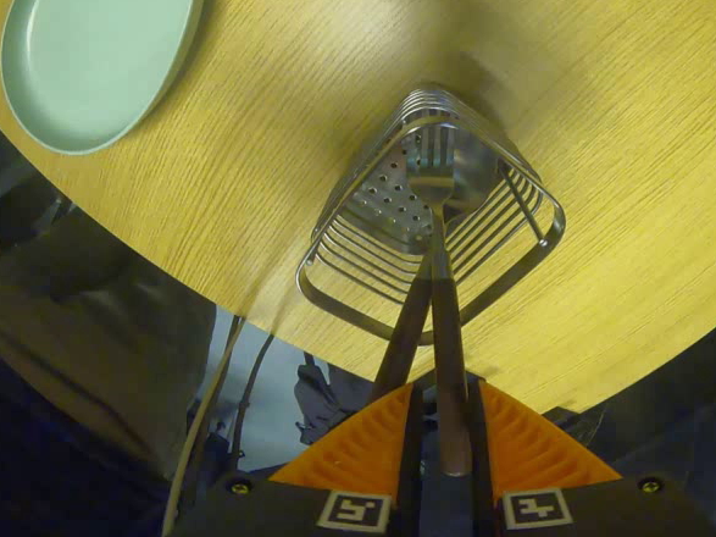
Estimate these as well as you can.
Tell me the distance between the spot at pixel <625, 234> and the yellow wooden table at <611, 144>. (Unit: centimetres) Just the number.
7.9

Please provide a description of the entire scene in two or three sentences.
A metal wire basket with a perforated base stands on a light wooden table with a curved edge, and it holds a fork and another utensil with a dark handle. A pale green dish is partly visible in the upper left corner. Two orange gripper fingers extend from the bottom of the view, where the dim floor and some dark items can be seen beyond the table.

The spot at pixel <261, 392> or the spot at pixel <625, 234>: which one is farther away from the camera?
spot at pixel <261, 392>

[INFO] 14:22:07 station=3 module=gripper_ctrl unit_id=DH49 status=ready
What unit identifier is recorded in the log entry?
The identifier is DH49.

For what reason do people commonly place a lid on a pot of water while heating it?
A lid retains heat, so the water comes to a boil more quickly.

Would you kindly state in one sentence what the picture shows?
The picture shows a gripper with orange fingers positioned at the handle of a fork that rests in a metal wire basket on a wooden table.

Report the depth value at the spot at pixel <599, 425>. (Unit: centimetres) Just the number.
39.4

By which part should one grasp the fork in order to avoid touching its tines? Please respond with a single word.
Handle

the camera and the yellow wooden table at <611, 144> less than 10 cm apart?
nope

